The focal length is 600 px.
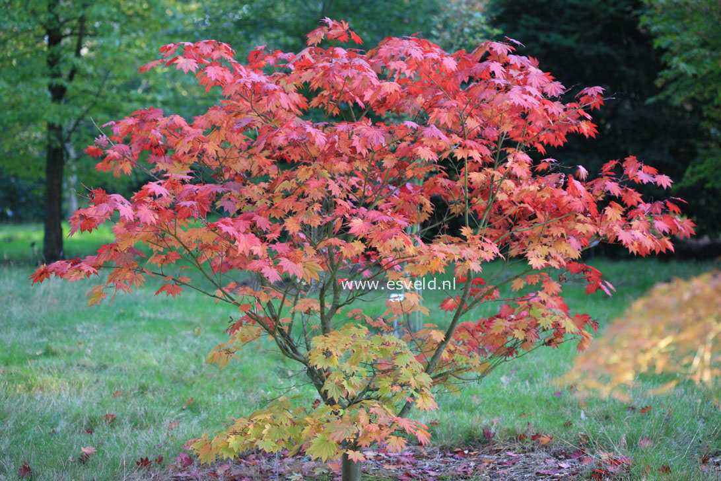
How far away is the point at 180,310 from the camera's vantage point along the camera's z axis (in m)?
8.93

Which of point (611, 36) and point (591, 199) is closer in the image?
point (591, 199)

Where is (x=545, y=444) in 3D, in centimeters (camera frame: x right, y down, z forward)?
(141, 155, 458)

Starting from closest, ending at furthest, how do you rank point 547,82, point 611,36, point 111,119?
point 547,82 < point 111,119 < point 611,36

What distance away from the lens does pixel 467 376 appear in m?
5.91

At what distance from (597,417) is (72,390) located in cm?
459

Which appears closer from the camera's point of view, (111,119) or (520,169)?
(520,169)

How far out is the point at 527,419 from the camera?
4.92 metres

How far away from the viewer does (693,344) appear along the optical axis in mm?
1698

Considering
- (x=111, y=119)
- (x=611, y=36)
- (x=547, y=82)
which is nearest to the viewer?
(x=547, y=82)

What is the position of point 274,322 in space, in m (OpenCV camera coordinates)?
(-0.52, 0.49, 3.62)

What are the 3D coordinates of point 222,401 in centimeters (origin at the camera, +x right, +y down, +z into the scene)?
(-125, 146, 547)

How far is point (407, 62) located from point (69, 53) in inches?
388

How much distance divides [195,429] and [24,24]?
9.15 meters

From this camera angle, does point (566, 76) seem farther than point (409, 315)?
Yes

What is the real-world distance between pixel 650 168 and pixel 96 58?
35.8 feet

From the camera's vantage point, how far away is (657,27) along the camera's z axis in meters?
10.4

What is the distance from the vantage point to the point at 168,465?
13.9 feet

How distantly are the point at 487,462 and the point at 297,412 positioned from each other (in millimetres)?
1563

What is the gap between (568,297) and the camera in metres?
10.4

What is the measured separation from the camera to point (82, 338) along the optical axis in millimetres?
7211

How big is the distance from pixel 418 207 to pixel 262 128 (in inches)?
52.5

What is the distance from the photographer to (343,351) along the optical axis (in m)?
3.40
